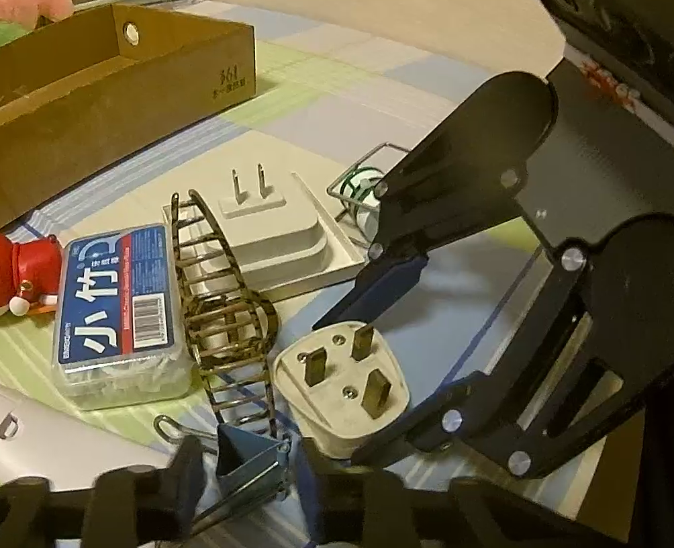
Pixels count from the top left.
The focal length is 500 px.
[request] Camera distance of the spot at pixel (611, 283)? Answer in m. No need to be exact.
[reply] That's 0.13 m.
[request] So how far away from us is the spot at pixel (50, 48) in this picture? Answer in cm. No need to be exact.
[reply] Its depth is about 41 cm.
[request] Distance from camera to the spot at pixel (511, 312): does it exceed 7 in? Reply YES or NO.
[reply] YES
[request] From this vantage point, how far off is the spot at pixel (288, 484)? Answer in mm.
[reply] The depth is 176 mm.
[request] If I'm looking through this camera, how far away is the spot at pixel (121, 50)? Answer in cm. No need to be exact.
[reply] I'd say 48 cm.
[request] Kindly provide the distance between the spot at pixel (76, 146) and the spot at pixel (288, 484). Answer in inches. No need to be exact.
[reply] It comes to 10 in.
